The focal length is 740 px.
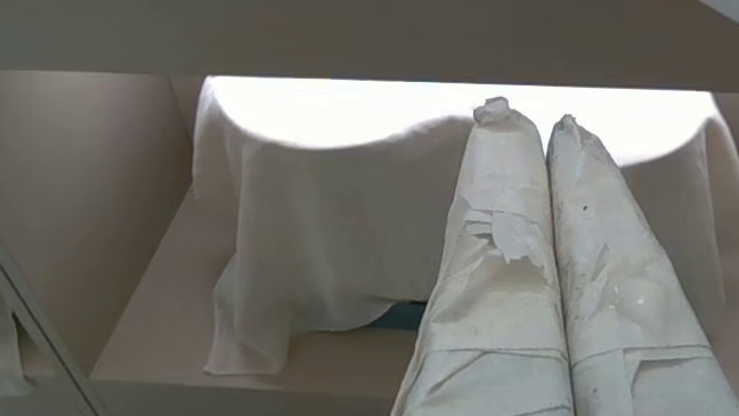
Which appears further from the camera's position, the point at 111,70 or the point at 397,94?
the point at 397,94

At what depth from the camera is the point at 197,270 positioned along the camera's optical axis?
0.930 metres

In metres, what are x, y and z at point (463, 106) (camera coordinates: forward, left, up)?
(0.688, -0.090, 0.095)

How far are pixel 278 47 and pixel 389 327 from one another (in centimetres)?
41.4

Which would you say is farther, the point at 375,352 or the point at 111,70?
the point at 375,352

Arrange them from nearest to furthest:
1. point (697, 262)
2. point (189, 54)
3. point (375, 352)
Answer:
point (189, 54)
point (697, 262)
point (375, 352)

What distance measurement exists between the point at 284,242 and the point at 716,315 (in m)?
0.456

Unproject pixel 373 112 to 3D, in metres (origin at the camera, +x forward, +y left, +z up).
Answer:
(0.715, -0.007, 0.092)

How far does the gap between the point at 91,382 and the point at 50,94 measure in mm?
305

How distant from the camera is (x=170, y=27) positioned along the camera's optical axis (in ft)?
1.641

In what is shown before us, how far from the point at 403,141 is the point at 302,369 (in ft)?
0.925

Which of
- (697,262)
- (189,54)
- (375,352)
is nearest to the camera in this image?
(189,54)

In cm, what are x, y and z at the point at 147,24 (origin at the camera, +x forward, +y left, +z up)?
(50.2, 14.0, 11.9)

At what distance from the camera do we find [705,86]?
0.461m

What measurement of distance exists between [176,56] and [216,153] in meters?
0.288

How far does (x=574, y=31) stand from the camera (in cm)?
44.9

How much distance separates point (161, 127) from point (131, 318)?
240 millimetres

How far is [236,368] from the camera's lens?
2.696ft

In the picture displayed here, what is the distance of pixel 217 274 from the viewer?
920 millimetres

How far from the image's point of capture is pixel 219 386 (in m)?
0.813

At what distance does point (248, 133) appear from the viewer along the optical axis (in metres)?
0.720

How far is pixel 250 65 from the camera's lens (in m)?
0.515
